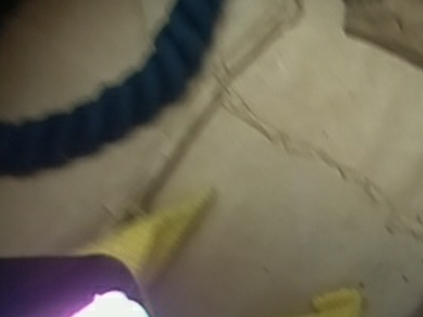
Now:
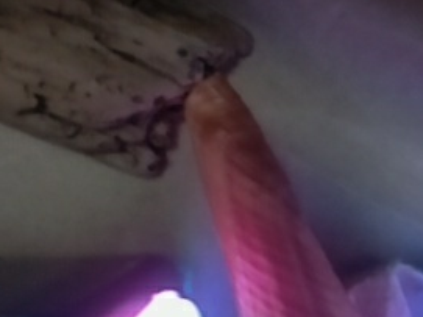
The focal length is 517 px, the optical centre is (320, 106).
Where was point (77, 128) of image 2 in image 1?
out of view
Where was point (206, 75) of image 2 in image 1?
out of view
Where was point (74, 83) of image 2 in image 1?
out of view
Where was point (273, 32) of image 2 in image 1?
out of view
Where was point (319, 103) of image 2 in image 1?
out of view
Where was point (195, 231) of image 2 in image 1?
out of view
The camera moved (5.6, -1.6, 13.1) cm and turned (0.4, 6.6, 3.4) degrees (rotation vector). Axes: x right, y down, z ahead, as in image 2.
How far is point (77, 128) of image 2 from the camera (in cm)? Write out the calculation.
Match in image 1: out of view, so can't triangulate
Estimated depth ≈ 5.5 cm
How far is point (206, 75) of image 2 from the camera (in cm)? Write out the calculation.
Match in image 1: out of view, so can't triangulate
Estimated depth ≈ 5.9 cm
